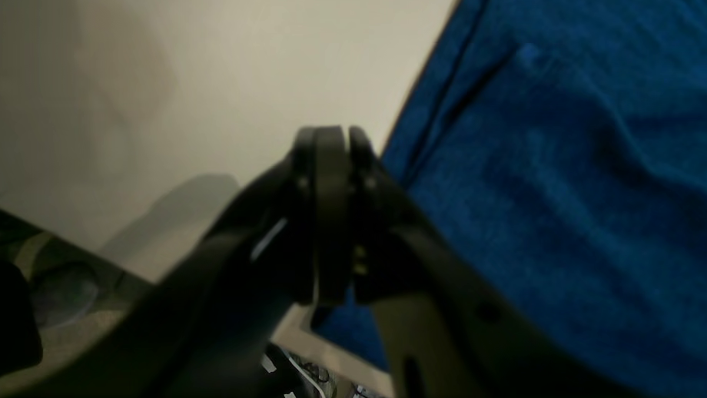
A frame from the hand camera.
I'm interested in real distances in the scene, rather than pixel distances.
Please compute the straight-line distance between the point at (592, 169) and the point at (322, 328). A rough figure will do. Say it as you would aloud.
fourteen centimetres

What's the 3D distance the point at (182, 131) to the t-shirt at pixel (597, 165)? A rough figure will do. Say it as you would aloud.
nineteen centimetres

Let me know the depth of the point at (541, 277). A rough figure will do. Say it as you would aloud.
nineteen centimetres

